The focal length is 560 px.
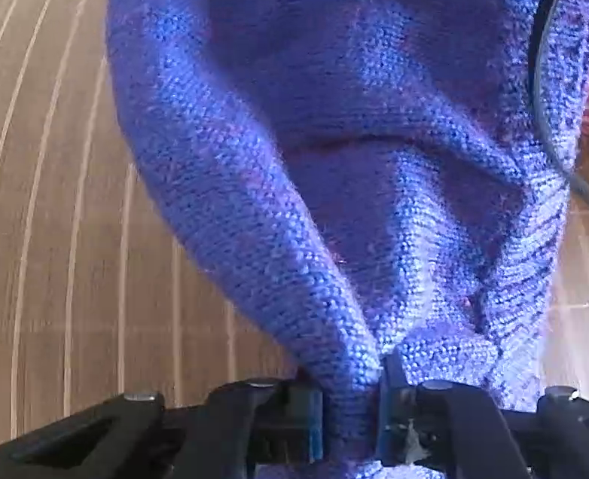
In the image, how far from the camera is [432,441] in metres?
0.099

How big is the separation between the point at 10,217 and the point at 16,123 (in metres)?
0.073

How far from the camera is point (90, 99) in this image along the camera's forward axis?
0.354 m

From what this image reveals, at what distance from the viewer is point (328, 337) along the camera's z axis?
11.4cm

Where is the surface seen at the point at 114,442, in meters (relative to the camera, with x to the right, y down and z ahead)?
(-0.029, 0.032, 0.082)

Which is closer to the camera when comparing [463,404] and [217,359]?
[463,404]

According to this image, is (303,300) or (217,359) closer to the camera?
(303,300)

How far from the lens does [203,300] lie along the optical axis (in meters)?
0.300

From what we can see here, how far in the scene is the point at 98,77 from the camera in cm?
36.5

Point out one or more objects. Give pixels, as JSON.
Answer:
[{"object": "sweater", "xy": [354, 56]}]

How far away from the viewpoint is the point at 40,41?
1.232 feet

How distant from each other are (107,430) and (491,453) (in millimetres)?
62

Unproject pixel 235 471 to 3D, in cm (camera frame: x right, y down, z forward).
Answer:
(-0.9, 3.3, 7.6)

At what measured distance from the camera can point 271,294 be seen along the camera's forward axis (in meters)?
0.117

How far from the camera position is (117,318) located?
286mm

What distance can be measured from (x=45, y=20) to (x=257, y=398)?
398mm

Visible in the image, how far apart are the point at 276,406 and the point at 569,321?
0.963ft
